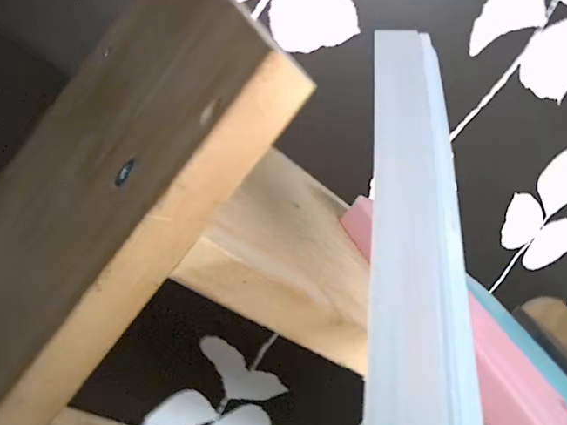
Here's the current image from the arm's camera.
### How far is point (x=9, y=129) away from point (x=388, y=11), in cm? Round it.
29 centimeters

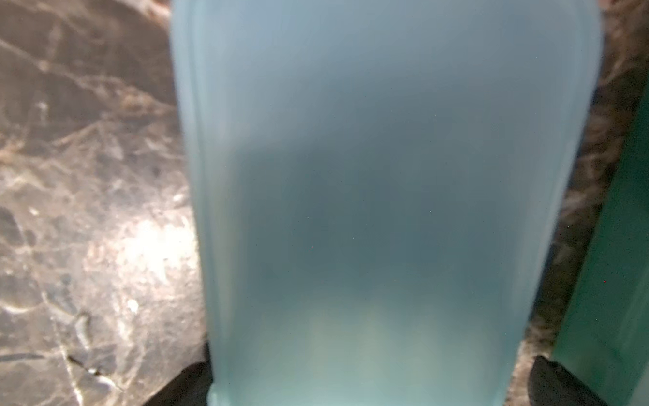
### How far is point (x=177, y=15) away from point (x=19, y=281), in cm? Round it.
8 centimeters

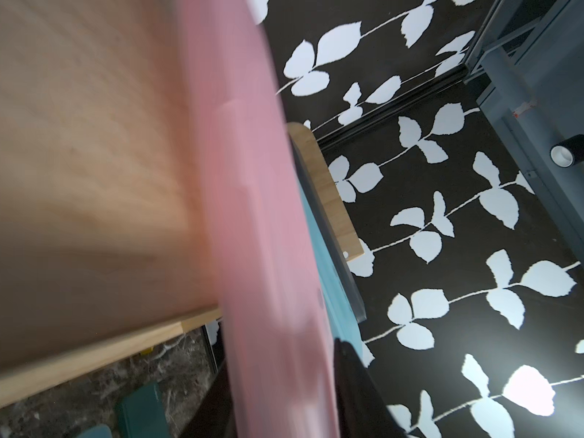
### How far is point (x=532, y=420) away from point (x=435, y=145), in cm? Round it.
65 centimeters

